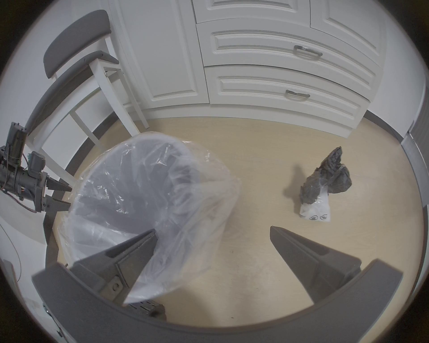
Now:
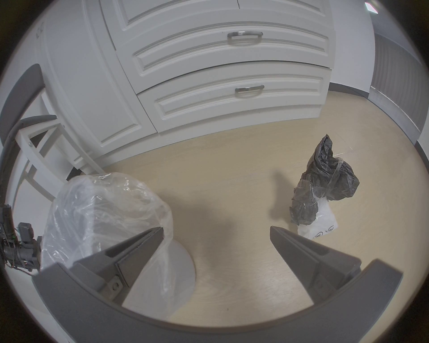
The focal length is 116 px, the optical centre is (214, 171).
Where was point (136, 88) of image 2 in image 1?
[206, 61]
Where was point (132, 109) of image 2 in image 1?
[195, 78]
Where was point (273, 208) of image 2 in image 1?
[287, 188]
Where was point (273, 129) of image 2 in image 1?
[306, 133]
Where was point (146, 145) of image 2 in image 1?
[195, 111]
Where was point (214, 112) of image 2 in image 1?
[262, 103]
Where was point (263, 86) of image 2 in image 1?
[308, 95]
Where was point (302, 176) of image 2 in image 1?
[316, 169]
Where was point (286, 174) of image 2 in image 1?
[304, 170]
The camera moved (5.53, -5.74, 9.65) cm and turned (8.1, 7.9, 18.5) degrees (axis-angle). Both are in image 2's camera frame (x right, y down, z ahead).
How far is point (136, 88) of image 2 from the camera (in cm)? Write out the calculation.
Match in image 1: (206, 61)
Lens distortion: too large to triangulate
Estimated depth ≈ 30.2 cm
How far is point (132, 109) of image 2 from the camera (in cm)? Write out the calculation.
Match in image 1: (195, 78)
Lens distortion: too large to triangulate
Estimated depth ≈ 36.2 cm
